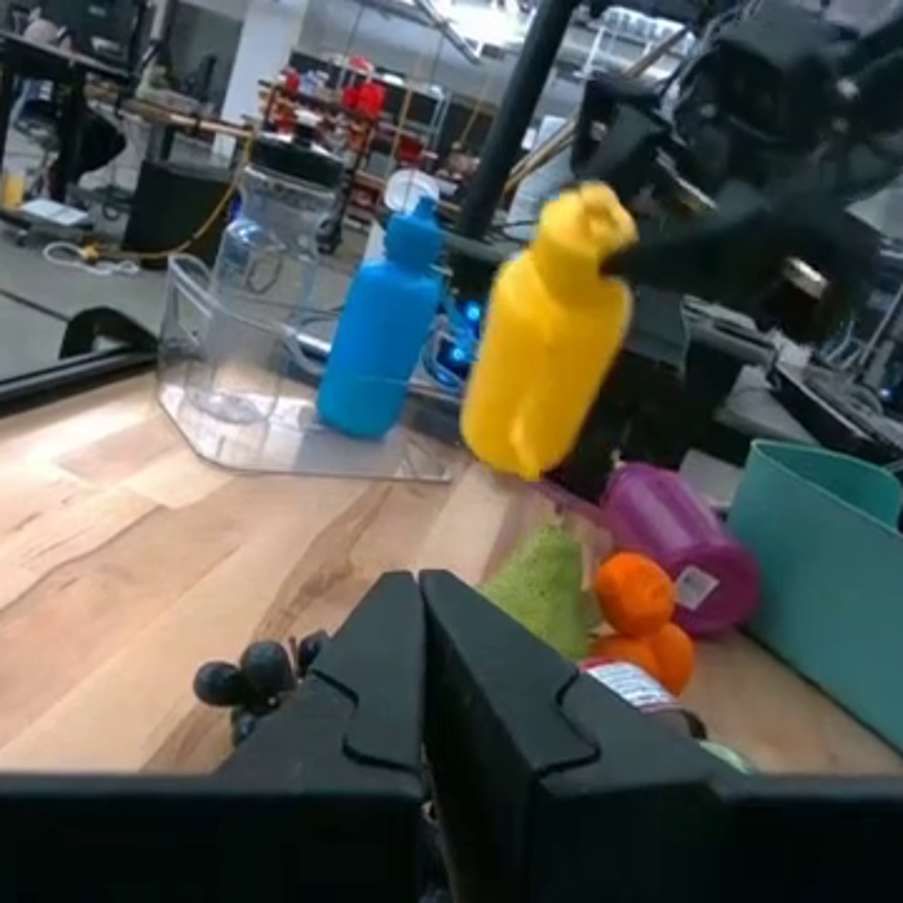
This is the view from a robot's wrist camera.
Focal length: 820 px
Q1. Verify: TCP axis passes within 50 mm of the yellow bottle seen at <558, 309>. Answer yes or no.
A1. no

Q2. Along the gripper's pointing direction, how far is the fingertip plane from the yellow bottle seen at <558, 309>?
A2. Approx. 11.4 in.

